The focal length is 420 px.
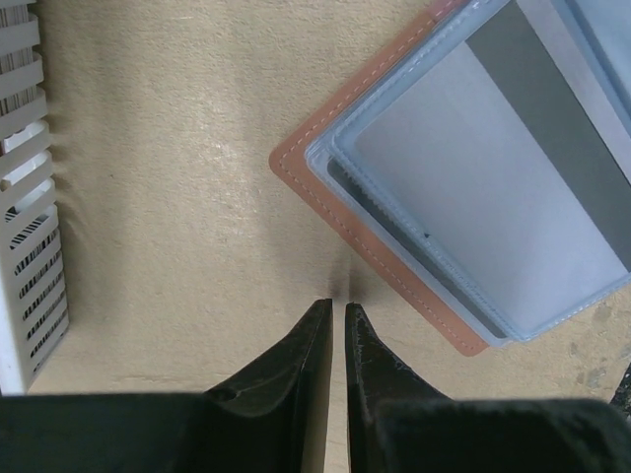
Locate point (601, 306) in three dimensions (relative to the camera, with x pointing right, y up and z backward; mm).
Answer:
(103, -25, -142)

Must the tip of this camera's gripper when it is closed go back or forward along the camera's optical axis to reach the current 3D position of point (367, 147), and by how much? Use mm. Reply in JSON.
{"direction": "back", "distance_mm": 39}

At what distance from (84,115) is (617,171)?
0.150m

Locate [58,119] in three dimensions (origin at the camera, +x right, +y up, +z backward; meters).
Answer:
(-0.075, 0.034, -0.133)

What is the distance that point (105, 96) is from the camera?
5.01 inches

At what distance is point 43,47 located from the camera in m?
0.122

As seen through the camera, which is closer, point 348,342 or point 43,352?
point 348,342

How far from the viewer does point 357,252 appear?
0.144 meters

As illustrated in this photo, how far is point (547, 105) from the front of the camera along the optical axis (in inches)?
3.82

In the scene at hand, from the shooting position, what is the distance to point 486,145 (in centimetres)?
10.4

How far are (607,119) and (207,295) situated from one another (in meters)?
0.140

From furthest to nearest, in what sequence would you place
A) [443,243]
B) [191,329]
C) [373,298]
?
[191,329] → [373,298] → [443,243]

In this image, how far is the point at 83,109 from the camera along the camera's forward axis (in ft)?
0.428

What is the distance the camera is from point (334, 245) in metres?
0.143

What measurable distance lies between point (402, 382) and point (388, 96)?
0.066 meters

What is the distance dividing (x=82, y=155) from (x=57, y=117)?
0.48 inches

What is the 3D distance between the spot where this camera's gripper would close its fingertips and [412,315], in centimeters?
3.0

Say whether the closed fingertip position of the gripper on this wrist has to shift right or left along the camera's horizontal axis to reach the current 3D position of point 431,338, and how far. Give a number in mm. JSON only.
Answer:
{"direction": "right", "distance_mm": 37}

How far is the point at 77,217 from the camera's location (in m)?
0.152

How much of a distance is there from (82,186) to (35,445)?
12.9 cm

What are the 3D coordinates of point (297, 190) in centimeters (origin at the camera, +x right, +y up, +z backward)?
(-0.5, 1.4, -13.4)

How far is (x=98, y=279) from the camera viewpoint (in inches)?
6.56

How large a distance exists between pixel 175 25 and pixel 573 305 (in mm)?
141

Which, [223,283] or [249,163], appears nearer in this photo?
[249,163]

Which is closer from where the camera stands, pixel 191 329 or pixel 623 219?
pixel 623 219

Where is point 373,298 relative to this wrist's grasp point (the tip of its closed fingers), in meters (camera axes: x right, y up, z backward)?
(0.013, 0.003, -0.005)

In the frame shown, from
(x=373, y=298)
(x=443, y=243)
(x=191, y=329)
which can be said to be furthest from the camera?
(x=191, y=329)
